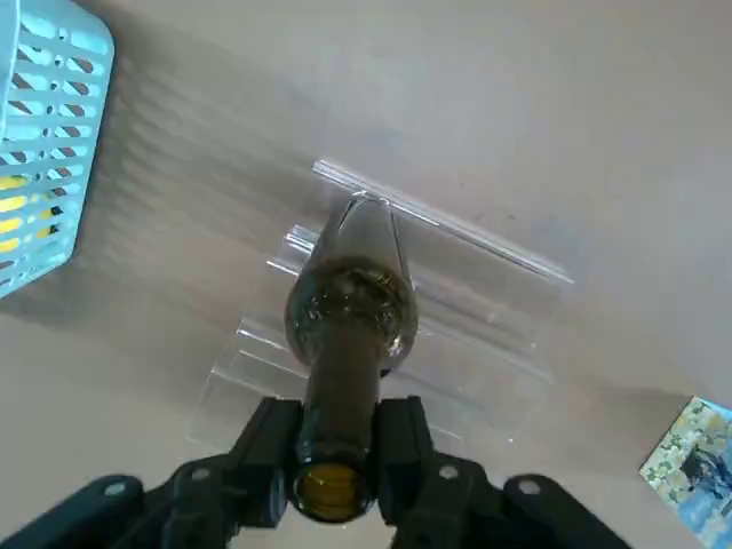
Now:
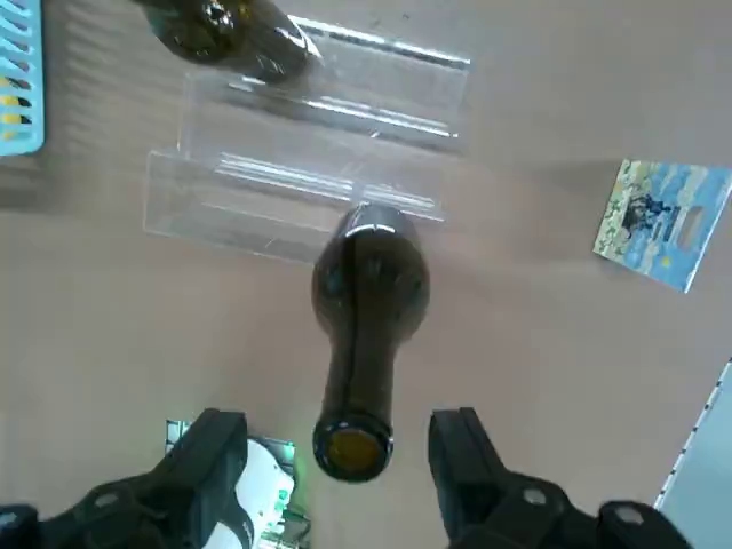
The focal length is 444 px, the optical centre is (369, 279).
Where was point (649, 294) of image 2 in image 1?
hidden
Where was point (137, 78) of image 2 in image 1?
[195, 212]
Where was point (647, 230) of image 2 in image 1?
[715, 499]
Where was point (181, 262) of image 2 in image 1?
[200, 403]
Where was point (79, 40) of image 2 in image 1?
[137, 160]
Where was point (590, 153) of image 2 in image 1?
[663, 384]
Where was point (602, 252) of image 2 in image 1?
[651, 481]
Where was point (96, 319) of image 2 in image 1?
[89, 439]
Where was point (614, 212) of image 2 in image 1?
[673, 447]
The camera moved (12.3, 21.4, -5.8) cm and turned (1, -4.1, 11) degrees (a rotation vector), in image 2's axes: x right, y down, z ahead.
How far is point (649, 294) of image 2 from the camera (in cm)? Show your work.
In image 1: hidden, so can't triangulate
Depth by eye: about 59.2 cm
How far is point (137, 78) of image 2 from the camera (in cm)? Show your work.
In image 1: (195, 212)
Lens distortion: small
Without the rotation = (195, 212) rotated by (-1, 4.1, -11) degrees = (222, 252)
Disparity in y = 252 - 78 = 174 px
Pixels from centre = 252 - 279 = -27 px
Depth = (focal length * move down - pixels from centre * move ahead) / disparity = (444 * 21.4 - (-27) * (-5.8)) / 174 = (9501.6 - 156.6) / 174 = 9345 / 174 = 53.7 cm
